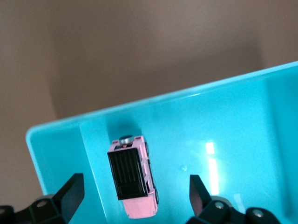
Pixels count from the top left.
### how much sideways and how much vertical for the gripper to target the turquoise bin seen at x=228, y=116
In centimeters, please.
12.8cm right, then 4.1cm up

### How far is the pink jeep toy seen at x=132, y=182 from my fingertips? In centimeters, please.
7.6cm

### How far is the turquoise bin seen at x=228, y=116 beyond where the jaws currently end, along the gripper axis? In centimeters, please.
10.8cm

